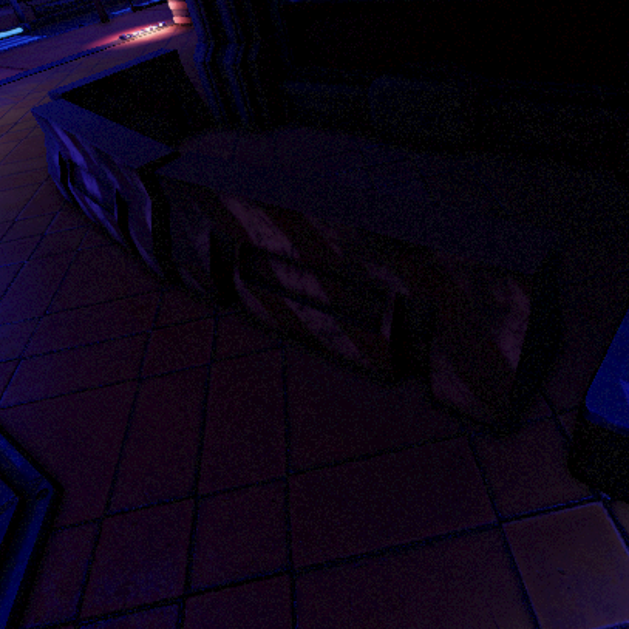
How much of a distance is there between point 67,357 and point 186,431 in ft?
4.00

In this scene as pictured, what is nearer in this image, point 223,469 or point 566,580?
point 566,580

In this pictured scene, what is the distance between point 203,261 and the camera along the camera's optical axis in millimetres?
3327

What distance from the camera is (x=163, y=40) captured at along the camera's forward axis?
11180 millimetres

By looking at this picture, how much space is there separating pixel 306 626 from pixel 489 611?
0.69 m

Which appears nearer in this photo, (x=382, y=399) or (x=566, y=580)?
(x=566, y=580)

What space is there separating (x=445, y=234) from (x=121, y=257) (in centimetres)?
311

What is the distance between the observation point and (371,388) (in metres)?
2.68

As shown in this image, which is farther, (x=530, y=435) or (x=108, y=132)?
(x=108, y=132)

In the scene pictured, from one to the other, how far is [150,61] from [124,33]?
8612 millimetres

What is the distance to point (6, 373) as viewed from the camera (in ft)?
11.4

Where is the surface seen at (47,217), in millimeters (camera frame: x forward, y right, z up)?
(5247, -2613, 973)

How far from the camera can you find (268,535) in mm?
2213

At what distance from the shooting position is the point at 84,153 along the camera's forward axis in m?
4.30

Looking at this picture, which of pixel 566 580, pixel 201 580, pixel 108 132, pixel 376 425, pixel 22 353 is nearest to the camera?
pixel 566 580

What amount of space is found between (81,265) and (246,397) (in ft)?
7.70

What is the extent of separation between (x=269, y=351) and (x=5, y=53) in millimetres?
14494

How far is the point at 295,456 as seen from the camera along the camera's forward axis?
8.13ft

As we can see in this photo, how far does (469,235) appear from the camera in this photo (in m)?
2.04

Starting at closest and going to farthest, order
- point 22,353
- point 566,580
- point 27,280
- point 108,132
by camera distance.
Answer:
point 566,580, point 22,353, point 108,132, point 27,280

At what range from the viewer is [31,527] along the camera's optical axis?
2.49 metres

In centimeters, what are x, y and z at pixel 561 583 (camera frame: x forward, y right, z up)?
(178, 94, -101)

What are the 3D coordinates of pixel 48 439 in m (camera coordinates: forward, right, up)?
(2.95, -1.45, -0.69)
